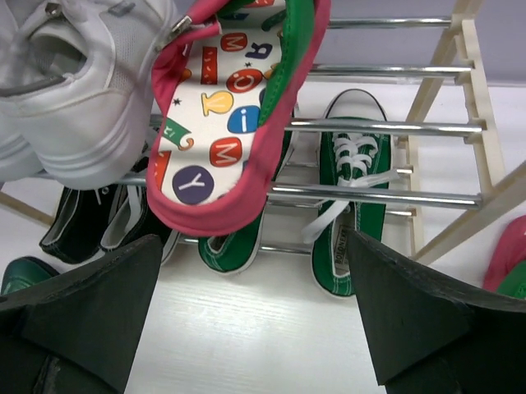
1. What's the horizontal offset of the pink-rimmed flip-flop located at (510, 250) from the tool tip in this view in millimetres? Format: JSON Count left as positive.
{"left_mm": -269}
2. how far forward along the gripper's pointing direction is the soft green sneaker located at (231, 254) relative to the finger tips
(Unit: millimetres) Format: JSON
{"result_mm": 84}
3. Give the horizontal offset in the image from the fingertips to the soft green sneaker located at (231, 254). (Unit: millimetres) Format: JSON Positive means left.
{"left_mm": 27}
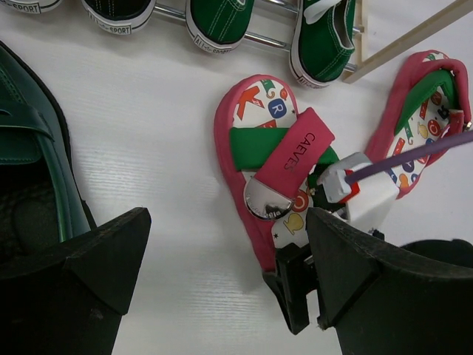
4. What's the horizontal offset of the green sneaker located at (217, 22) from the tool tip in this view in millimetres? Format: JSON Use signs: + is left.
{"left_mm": 13}
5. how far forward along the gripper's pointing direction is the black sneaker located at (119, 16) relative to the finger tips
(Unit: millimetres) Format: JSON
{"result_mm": 196}
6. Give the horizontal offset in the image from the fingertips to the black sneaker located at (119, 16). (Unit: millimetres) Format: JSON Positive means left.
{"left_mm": 101}
